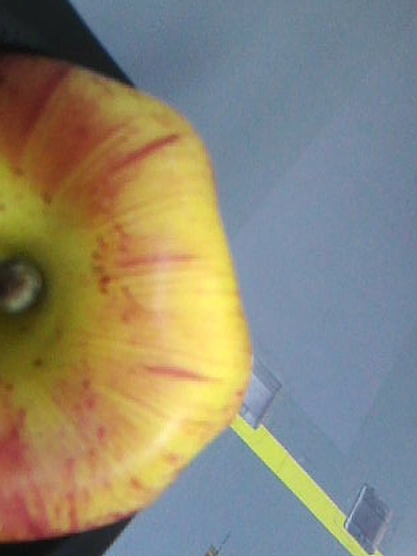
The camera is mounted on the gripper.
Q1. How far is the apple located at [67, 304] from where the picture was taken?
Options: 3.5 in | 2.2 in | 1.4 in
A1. 3.5 in

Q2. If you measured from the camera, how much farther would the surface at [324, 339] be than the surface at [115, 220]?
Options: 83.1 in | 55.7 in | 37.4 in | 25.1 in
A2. 55.7 in

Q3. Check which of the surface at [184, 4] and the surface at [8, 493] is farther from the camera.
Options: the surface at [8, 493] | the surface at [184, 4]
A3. the surface at [184, 4]

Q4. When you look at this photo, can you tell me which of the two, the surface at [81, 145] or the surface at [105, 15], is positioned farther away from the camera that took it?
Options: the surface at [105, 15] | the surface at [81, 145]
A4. the surface at [105, 15]

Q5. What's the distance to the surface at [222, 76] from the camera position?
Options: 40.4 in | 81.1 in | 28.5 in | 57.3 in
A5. 57.3 in

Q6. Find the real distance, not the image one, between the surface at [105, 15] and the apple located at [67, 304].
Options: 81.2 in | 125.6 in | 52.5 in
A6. 52.5 in

